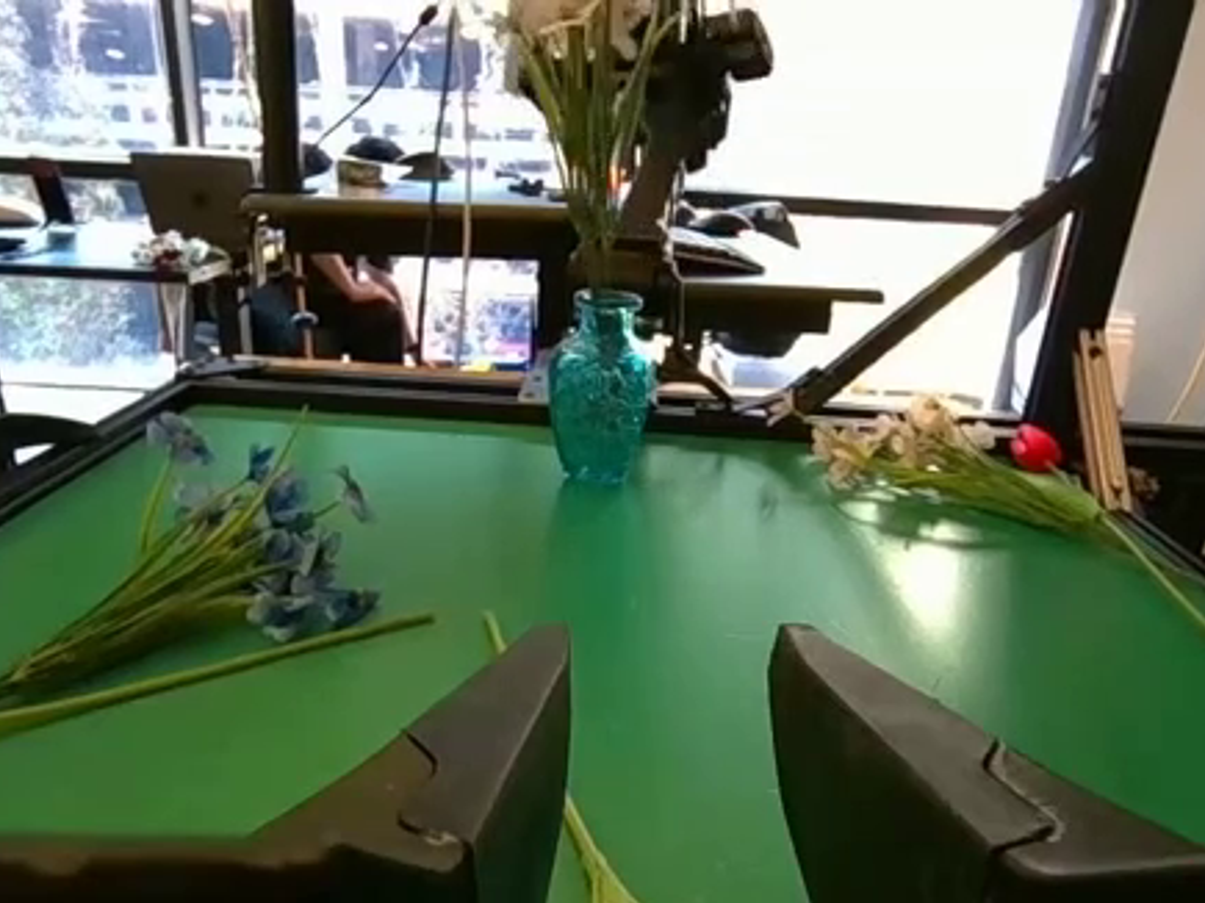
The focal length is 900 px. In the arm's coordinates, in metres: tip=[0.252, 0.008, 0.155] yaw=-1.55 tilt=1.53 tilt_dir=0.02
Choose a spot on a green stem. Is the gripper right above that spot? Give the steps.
Green stem: pixel (34, 716)
Going straight down, the gripper lands: below the picture
Gap right in the picture ≈ -0.228 m
Gap up in the picture ≈ 0.208 m
Picture right, in the arm's axes = (cos(yaw), sin(yaw)) = (cos(-1.55), sin(-1.55)) = (0.021, -1.000)
Picture up, in the arm's axes = (-sin(yaw), cos(yaw)) = (1.000, 0.021)
Move = gap right * picture right + gap up * picture up = -0.228 * (0.021, -1.000) + 0.208 * (1.000, 0.021) = (0.203, 0.232) m
Goal = tip + move = (0.252, 0.008) + (0.203, 0.232) = (0.455, 0.240) m
Length of the move = sqrt(0.203^2 + 0.232^2) = 0.308 m
Lined up (within 0.02 m)? 0.308 >= 0.02, so no
